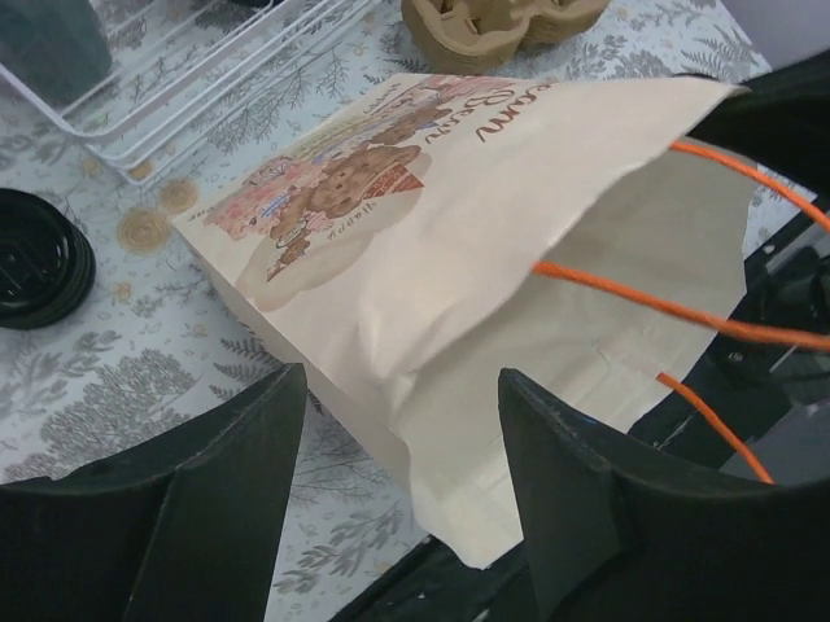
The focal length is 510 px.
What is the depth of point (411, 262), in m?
0.189
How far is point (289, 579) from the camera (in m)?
0.381
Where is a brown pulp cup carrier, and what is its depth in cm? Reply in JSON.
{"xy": [442, 33], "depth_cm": 43.6}
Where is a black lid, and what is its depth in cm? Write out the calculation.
Position in the image: (47, 259)
Edge pixels: (47, 202), (47, 324)
Apparent size = 324 - 202 = 122 px
Real size ≈ 8.4 cm
Depth = focal length * real size / apparent size = 510 * 8.4 / 122 = 35.1 cm
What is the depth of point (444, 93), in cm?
29.7
